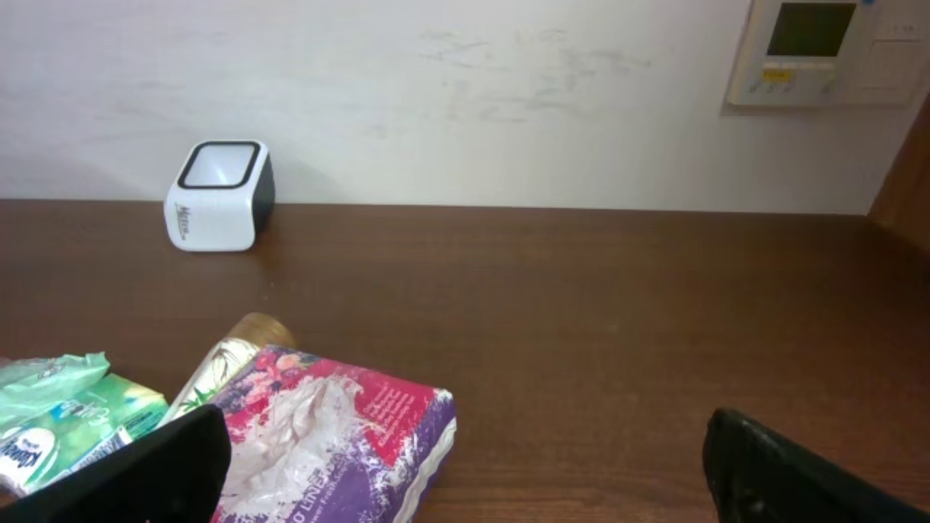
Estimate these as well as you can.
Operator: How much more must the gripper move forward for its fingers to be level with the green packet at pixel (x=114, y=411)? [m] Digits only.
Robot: 0.138
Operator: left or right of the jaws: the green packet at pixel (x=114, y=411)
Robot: left
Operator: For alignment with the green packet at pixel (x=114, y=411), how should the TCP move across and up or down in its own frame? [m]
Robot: 0.204 to the left, 0.123 down
